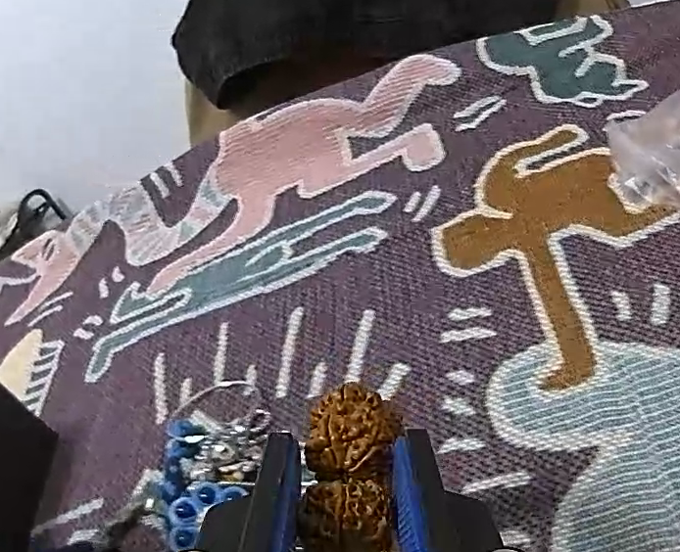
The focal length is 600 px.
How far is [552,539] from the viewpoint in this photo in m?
0.184

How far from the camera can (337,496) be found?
116 millimetres

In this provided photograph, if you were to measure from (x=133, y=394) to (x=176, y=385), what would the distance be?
3.4 cm

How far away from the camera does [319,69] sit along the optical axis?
64.3 cm

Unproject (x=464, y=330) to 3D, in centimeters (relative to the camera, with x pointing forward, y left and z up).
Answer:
(27.5, -5.8, -2.5)

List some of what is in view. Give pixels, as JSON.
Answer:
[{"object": "brown knobbly seed bracelet", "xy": [348, 530]}]

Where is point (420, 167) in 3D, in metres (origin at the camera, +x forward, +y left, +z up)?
(0.396, -0.054, 0.072)

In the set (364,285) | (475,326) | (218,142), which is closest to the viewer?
(475,326)

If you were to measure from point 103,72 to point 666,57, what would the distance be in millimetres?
1677

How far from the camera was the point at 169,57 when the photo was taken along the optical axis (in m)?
1.657

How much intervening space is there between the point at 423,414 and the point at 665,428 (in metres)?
0.101

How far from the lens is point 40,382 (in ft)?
1.343

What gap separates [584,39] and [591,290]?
24.9cm

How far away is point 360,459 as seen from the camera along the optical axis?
0.123 metres

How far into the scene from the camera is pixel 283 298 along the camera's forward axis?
1.164 feet

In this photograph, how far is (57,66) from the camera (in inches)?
64.28

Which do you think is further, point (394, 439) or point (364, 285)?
point (364, 285)

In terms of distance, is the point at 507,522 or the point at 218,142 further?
the point at 218,142
